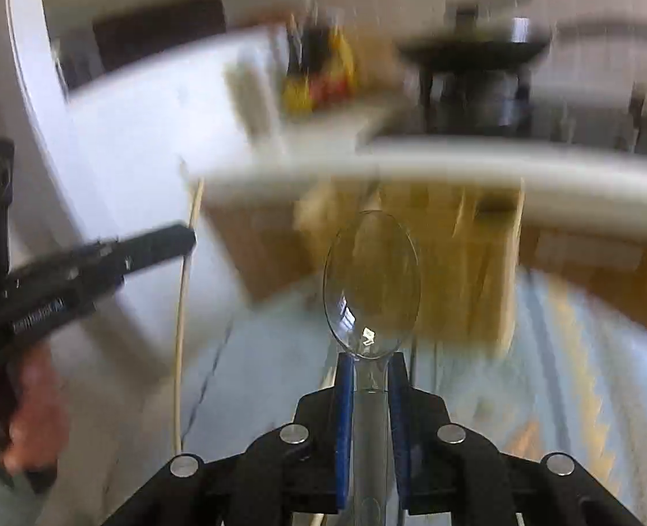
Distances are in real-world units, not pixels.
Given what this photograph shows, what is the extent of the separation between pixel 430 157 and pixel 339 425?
414 mm

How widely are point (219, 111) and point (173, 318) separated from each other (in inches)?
17.15

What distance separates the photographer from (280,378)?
35.7 cm

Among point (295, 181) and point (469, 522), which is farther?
point (295, 181)

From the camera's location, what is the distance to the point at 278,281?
0.729 metres

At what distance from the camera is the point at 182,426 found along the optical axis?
33.8 centimetres

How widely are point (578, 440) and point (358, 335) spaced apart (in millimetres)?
229

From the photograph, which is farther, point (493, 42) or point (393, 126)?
point (393, 126)

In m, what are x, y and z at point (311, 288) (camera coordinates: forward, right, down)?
(0.462, -0.016, 0.033)

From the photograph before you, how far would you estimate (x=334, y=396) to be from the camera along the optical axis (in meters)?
0.094

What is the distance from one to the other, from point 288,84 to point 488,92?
18.80 inches

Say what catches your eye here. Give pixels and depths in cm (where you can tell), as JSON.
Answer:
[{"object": "patterned blue cloth", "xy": [633, 425], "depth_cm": 18.3}, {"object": "clear plastic spoon", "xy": [372, 281]}, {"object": "basket", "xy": [454, 263], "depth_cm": 26.1}]

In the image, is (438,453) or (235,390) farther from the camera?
(235,390)

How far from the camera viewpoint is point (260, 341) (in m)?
0.411

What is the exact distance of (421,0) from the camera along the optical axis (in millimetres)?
719

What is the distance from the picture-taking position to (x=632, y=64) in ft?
1.672

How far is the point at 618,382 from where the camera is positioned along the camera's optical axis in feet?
0.715

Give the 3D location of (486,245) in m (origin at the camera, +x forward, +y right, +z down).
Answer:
(0.236, 0.116, -0.013)
